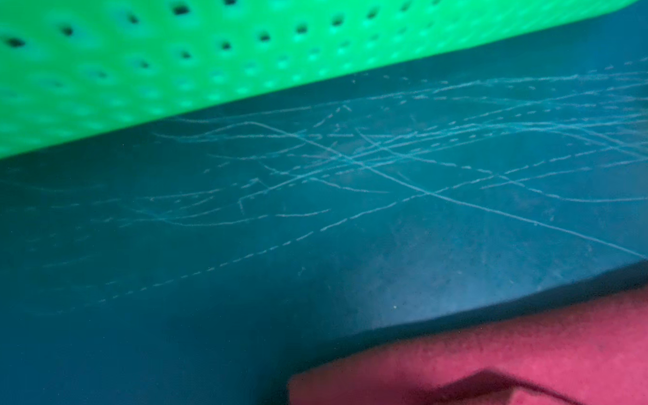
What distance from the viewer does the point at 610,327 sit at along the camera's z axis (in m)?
0.093

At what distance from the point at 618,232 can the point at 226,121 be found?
140mm

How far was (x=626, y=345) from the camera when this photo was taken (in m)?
0.092

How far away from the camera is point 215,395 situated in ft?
0.312

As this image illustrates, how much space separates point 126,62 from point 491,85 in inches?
4.17

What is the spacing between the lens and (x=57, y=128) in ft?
0.281

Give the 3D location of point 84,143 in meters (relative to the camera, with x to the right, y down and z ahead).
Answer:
(-0.069, -0.016, 0.104)

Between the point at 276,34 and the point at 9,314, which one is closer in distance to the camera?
the point at 276,34

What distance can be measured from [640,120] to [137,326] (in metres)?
0.183

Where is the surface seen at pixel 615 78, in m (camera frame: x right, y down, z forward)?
(0.109, -0.043, 0.112)

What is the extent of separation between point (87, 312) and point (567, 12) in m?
0.165

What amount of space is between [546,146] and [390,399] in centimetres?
9.6

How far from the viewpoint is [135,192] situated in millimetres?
102

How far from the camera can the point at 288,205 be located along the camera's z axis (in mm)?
103

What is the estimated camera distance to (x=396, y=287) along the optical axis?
0.329 ft

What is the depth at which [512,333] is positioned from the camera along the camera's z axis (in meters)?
0.092

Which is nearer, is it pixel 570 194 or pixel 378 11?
pixel 378 11

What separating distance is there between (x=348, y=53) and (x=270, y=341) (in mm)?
79

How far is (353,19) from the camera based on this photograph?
7.3cm

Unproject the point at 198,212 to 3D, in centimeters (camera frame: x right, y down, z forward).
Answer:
(-3.7, 0.3, 10.2)

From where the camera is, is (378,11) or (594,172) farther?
(594,172)
